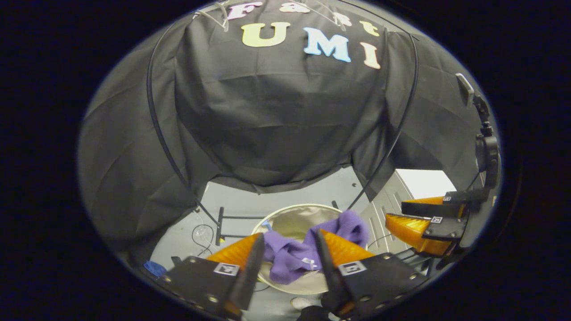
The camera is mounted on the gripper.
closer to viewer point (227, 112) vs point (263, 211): point (227, 112)
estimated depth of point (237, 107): 70.7 centimeters
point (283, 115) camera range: 74.6 centimeters
